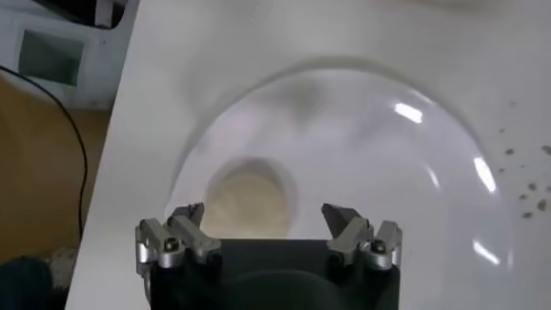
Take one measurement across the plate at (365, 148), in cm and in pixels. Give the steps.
True span ≈ 31.2 cm
Opposite edges: (214, 120), (511, 240)
Span in the image = √((511 − 214)² + (240 − 120)²) = 320 px
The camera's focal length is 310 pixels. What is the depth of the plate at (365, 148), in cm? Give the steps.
Distance = focal length × true span ÷ span in the image = 310 × 31.2 ÷ 320 = 30.2 cm
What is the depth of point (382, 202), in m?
0.308
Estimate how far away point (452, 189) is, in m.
0.305
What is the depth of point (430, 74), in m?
0.320
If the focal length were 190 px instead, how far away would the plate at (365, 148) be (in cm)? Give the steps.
Distance = focal length × true span ÷ span in the image = 190 × 31.2 ÷ 320 = 18.5 cm
